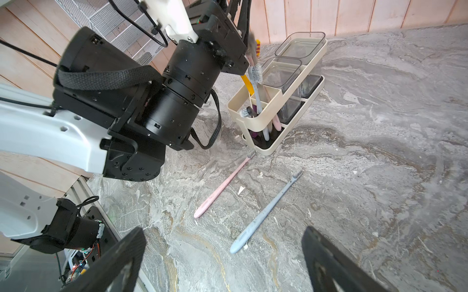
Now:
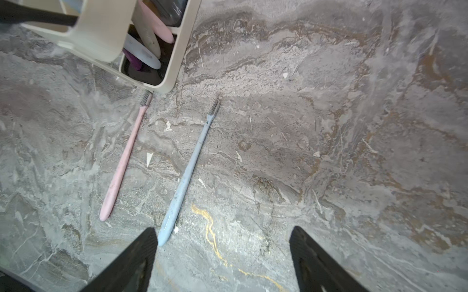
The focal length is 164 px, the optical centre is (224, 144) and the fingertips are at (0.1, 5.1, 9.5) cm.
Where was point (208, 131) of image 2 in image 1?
[289, 188]
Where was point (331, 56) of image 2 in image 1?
[393, 171]
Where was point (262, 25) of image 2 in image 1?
[342, 138]
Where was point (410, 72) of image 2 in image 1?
[461, 202]
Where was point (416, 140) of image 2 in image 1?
out of view
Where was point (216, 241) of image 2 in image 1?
[276, 269]
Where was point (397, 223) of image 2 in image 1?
out of view
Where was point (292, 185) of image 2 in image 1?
[351, 250]
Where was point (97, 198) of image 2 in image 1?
[195, 202]
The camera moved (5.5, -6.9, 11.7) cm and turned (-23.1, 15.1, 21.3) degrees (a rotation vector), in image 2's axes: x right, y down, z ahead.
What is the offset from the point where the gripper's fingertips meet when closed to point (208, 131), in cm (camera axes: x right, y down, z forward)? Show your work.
In image 1: (289, 188)
Lens distortion: small
Without the rotation = (289, 188) rotated by (23.1, -15.1, -21.3) degrees = (242, 104)
Parallax in x = 242 - 208 = 34 px
Pixels from centre = 242 - 224 = 18 px
Depth = (focal length × move right - pixels from centre × move ahead) / parallax = (164 × 5.5 - 18 × 11.7) / 34 = (902 - 210.6) / 34 = 691.4 / 34 = 20.3 cm
Right of the camera ≈ -2.0 cm
Down from the camera ≈ -1.4 cm
Offset = (right, down, depth) - fingertips = (-2.0, -1.4, 20.3) - (0.1, 5.1, 9.5) = (-2.1, -6.5, 10.8) cm
If I closed now, would that point be between the fingertips? no
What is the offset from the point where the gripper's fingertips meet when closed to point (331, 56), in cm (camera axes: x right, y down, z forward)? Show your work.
In image 1: (393, 171)
Lens distortion: small, but non-square pixels can throw off triangulation
Estimated depth ≈ 17.2 cm
Right of the camera ≈ 11.3 cm
Down from the camera ≈ -8.7 cm
Offset = (right, down, depth) - fingertips = (11.3, -8.7, 17.2) - (0.1, 5.1, 9.5) = (11.2, -13.8, 7.7) cm
If I closed now, would that point be between the fingertips? no
